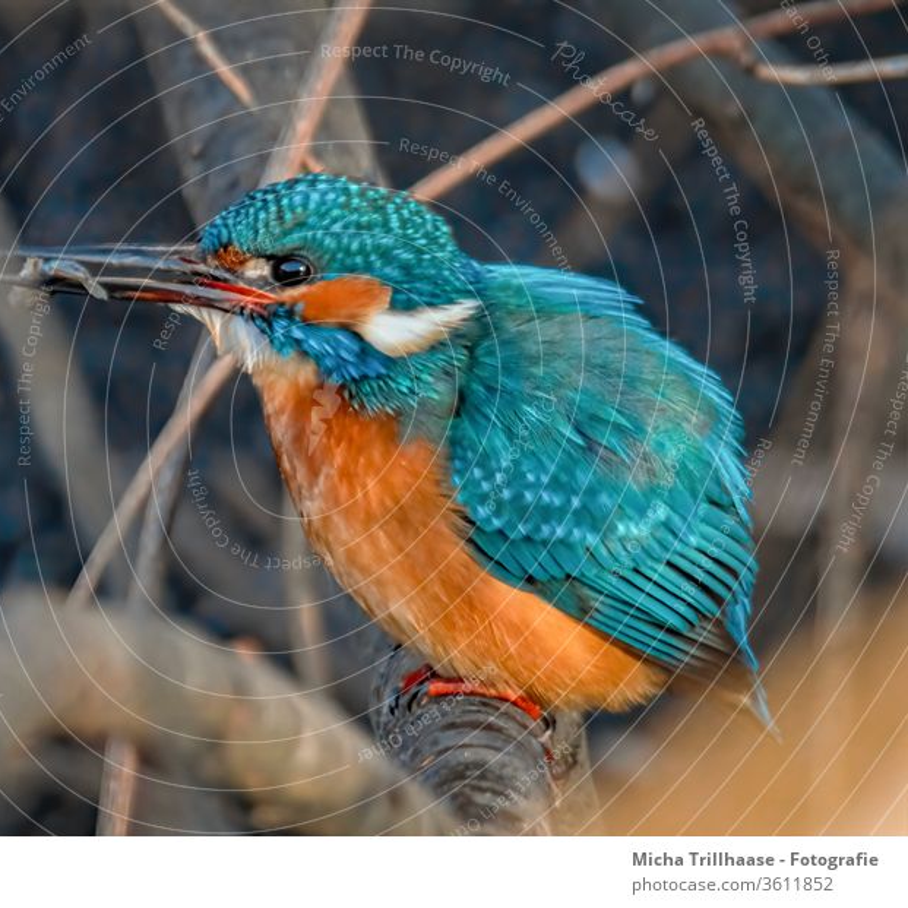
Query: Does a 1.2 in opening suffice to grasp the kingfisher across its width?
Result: No
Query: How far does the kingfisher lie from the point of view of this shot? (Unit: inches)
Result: Estimated at 13.2 in.
